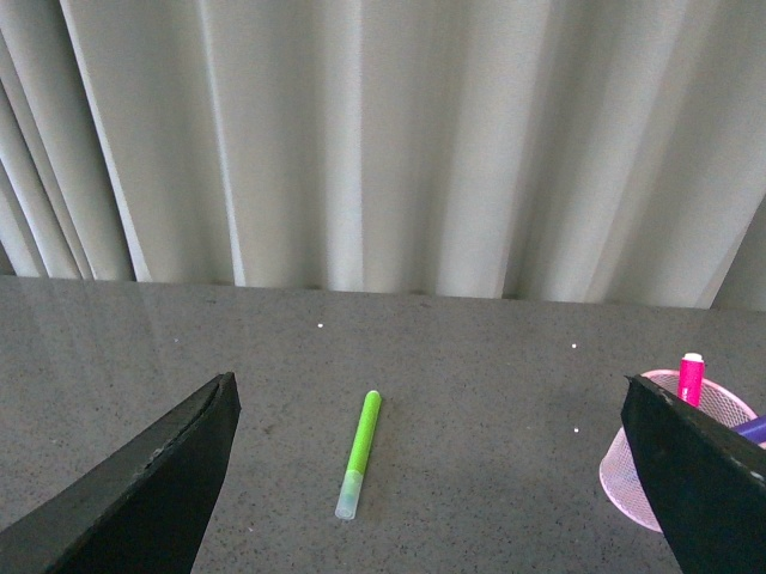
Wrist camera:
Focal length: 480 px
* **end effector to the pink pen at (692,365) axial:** 0.190 m
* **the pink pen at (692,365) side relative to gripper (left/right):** right
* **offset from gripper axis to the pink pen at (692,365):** right: 0.213 m, then down: 0.144 m
